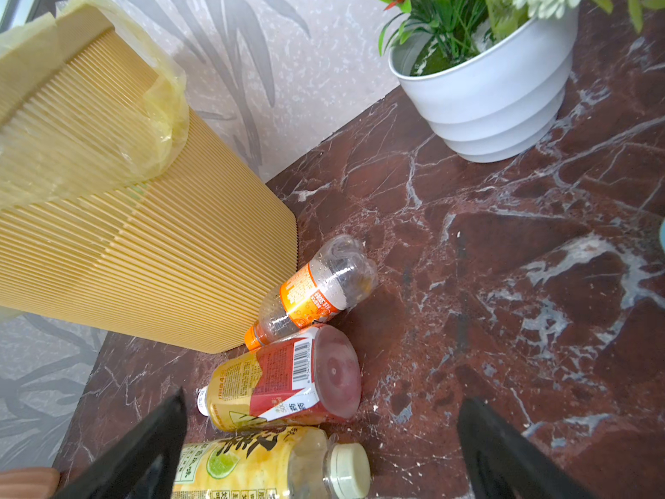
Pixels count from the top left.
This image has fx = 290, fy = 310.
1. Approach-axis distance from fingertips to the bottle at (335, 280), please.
15.8 centimetres
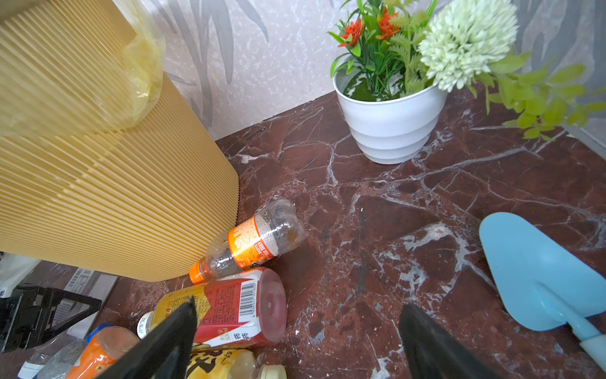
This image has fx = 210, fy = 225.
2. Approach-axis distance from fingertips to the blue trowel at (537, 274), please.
7.2 centimetres
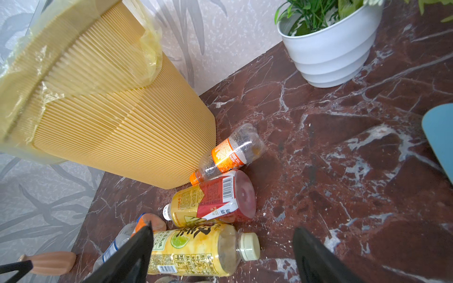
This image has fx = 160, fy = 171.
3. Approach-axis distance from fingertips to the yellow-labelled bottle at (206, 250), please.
6.9 centimetres
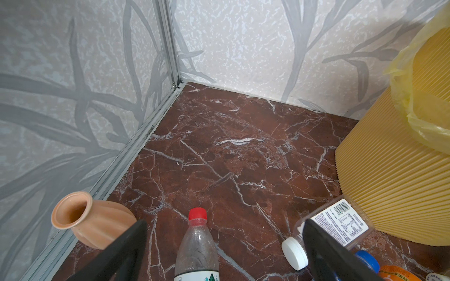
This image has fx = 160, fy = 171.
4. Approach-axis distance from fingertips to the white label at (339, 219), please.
12.2 centimetres
